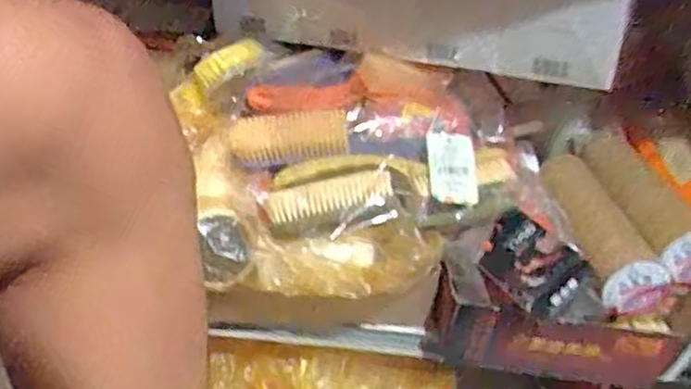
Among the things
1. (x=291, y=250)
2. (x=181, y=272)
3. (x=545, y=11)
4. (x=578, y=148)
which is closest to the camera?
(x=181, y=272)

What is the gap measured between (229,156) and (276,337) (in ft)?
0.58

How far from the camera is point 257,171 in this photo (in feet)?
1.88

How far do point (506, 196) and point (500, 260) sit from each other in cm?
6.2

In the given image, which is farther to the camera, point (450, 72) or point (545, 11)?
point (450, 72)

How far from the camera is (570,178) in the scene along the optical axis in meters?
0.61

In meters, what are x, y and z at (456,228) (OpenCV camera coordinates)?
(0.093, 0.028, 0.557)

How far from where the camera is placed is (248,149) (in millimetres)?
577

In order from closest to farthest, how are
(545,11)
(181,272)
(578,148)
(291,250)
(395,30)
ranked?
(181,272)
(291,250)
(545,11)
(395,30)
(578,148)

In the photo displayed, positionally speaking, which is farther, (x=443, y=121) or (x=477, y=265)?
(x=443, y=121)

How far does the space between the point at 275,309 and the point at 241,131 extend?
167 millimetres

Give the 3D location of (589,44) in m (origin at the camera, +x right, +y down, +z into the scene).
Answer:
(0.213, -0.131, 0.578)

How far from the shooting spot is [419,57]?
25.19 inches

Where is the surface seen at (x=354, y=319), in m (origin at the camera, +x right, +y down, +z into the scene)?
(0.008, 0.117, 0.615)

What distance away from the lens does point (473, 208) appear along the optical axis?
22.12 inches

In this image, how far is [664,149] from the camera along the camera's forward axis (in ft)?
2.33

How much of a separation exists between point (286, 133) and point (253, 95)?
0.202ft

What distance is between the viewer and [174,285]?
399 mm

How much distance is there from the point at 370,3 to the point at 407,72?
0.258 feet

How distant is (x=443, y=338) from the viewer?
586 millimetres

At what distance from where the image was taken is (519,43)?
1.967 feet

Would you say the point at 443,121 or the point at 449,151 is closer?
the point at 449,151

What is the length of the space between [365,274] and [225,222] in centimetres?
11.8
